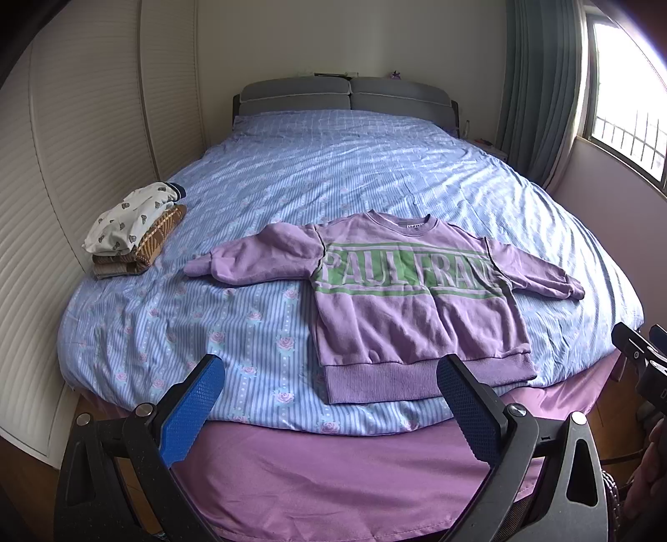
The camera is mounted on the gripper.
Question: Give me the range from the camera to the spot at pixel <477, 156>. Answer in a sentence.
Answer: The spot at pixel <477, 156> has a depth from the camera of 115.1cm.

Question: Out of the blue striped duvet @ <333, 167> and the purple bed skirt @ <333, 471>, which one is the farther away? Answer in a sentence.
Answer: When the blue striped duvet @ <333, 167> and the purple bed skirt @ <333, 471> are compared by camera distance, the farther is the blue striped duvet.

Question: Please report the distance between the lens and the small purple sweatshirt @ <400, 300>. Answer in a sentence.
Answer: The camera sees the small purple sweatshirt @ <400, 300> at a depth of 40.1cm.

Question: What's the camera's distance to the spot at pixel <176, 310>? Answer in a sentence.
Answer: The camera is separated from the spot at pixel <176, 310> by 38.8cm.

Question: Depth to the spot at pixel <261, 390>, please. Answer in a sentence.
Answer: The spot at pixel <261, 390> appears at a camera distance of 29.6cm.

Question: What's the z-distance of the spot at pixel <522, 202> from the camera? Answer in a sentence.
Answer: In camera coordinates, the spot at pixel <522, 202> has a depth of 68.1cm.

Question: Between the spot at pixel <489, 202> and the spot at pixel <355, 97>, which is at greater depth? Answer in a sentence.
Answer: Given the spot at pixel <489, 202> and the spot at pixel <355, 97>, the farther one from the lens is the spot at pixel <355, 97>.

